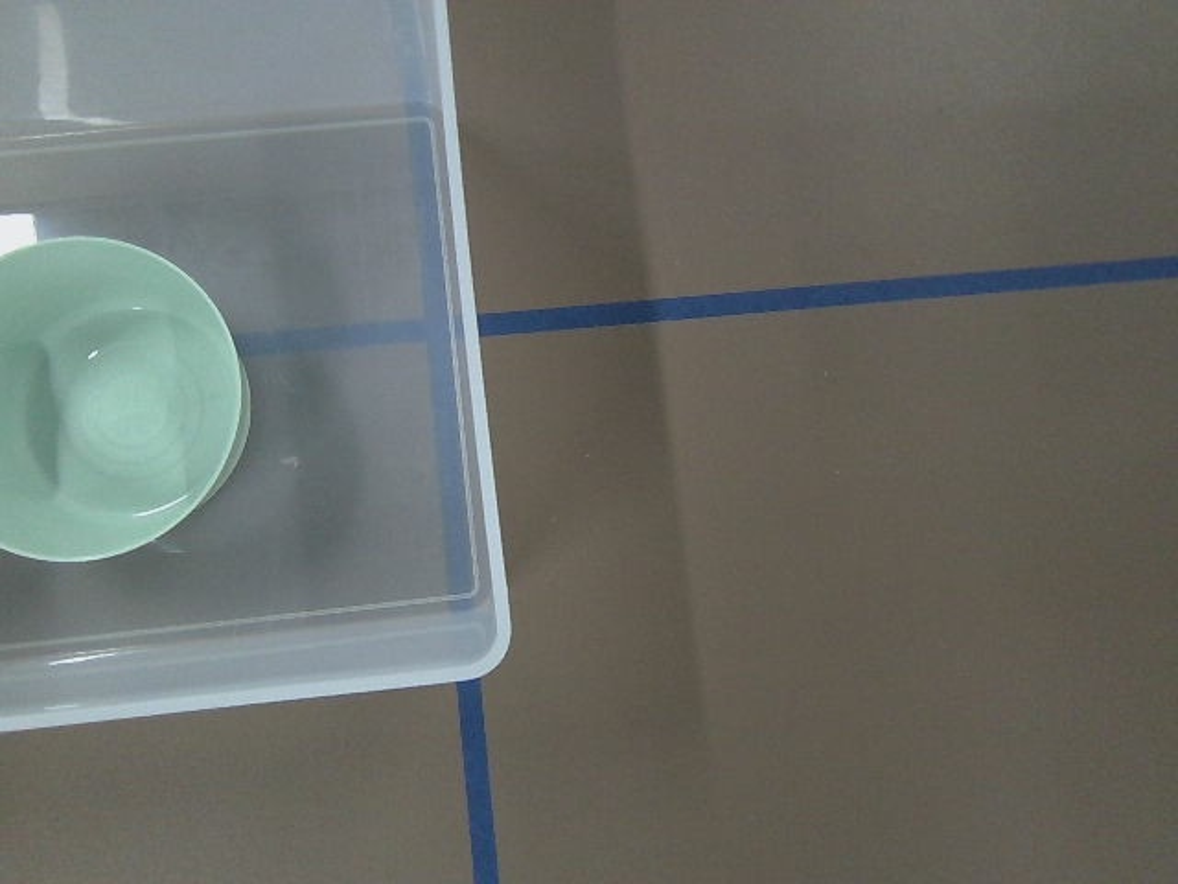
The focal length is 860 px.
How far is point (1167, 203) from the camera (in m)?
0.395
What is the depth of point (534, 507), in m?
0.367
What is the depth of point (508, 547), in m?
0.364
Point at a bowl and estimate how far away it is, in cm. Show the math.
Position in the image: (111, 424)
Endpoints: (125, 244), (125, 553)
Span in the image = 553 - 244 = 309 px
Actual span ≈ 11.9 cm
Depth = focal length * actual span / span in the image = 860 * 11.9 / 309 = 33.1 cm
